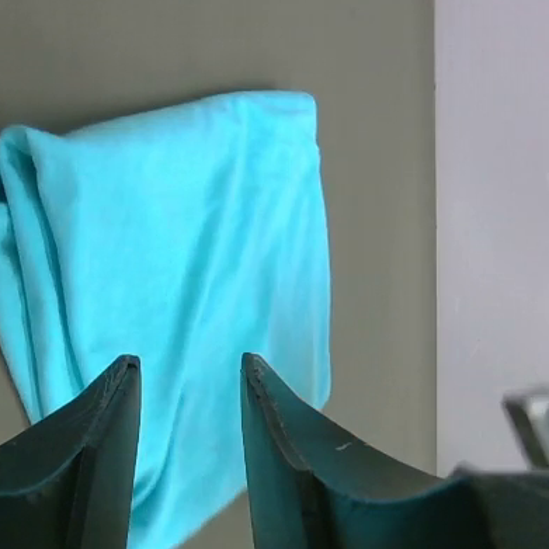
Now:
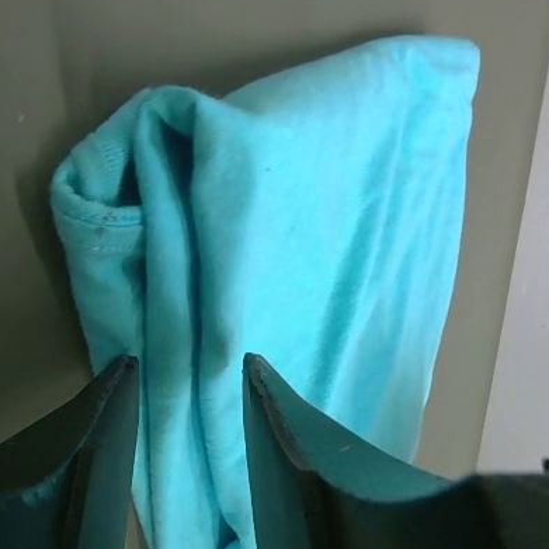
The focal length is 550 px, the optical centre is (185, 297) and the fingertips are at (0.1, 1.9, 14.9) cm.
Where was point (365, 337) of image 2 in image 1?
[232, 312]
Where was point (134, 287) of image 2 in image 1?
[11, 260]
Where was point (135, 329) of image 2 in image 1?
[17, 290]
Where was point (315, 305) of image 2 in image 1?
[169, 281]
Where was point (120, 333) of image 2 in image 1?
[6, 293]
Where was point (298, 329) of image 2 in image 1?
[157, 298]
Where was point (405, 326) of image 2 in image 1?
[274, 309]
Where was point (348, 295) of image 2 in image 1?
[199, 275]
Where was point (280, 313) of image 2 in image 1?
[135, 284]
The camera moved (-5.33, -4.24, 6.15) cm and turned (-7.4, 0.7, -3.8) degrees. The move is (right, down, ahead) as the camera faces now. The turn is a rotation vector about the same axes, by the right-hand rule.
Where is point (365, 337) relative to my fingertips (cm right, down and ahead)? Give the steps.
Match in image 1: (232, 312)
Lens distortion: small
Corrected for the turn = (232, 312) rotated by (7.4, -0.7, 3.8) degrees = (227, 244)
Parallax in x = 227 - 365 = -138 px
Pixels from centre = 227 - 185 = 42 px
Depth = (focal length × move right - pixels from centre × move ahead) / parallax = (550 × (-5.33) - 42 × 6.15) / (-138) = (-2931.5 - 258.3) / (-138) = -3189.8 / (-138) = 23.1 cm
Right of the camera = (x - centre x) × depth / focal length = (365 - 185) × 23.1 / 550 = 7.6 cm
Down from the camera = (y - centre y) × depth / focal length = (337 - 297) × 23.1 / 550 = 1.7 cm
Offset = (right, down, depth) - fingertips = (7.6, 1.7, 23.1) - (0.1, 1.9, 14.9) = (7.5, -0.2, 8.2) cm
Is that point where the fingertips would close? no
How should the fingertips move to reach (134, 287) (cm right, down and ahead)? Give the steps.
Match in image 1: (11, 260)
Lens distortion: small
Corrected for the turn = (11, 260) rotated by (7.4, -0.7, 3.8) degrees = (6, 175)
Parallax in x = 6 - 134 = -128 px
Pixels from centre = 6 - 185 = -179 px
Depth = (focal length × move right - pixels from centre × move ahead) / parallax = (550 × (-5.33) - (-179) × 6.15) / (-128) = (-2931.5 - (-1100.85)) / (-128) = -1830.65 / (-128) = 14.3 cm
Right of the camera = (x - centre x) × depth / focal length = (134 - 185) × 14.3 / 550 = -1.3 cm
Down from the camera = (y - centre y) × depth / focal length = (287 - 297) × 14.3 / 550 = -0.3 cm
Offset = (right, down, depth) - fingertips = (-1.3, -0.3, 14.3) - (0.1, 1.9, 14.9) = (-1.4, -2.2, -0.6) cm
Is that point where the fingertips would close? no
